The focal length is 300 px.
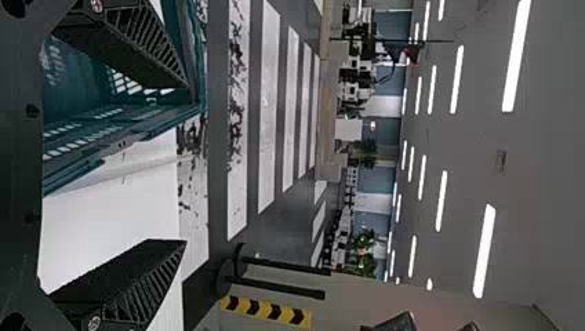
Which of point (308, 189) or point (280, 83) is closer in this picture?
point (280, 83)

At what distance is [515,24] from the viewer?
3432 mm

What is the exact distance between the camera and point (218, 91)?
225.3 centimetres

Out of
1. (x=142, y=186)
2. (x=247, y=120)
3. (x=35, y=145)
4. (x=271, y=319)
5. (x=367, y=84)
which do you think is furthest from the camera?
(x=367, y=84)

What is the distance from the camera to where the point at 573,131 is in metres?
2.36

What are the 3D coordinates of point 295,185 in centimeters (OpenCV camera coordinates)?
(5.5, 35.9, 502.2)

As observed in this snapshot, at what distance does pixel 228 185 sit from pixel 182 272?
31.27 inches

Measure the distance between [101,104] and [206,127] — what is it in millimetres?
1734

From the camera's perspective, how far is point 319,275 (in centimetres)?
306.4

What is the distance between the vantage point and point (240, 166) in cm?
275.4

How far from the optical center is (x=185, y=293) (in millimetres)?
2043

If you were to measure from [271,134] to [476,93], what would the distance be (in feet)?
11.14

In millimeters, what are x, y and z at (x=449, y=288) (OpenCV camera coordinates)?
(2640, 2113, 5011)

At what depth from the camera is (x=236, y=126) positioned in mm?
2598

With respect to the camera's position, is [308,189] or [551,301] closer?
[551,301]

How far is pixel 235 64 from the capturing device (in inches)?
97.67

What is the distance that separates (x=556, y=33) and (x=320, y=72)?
410.6cm
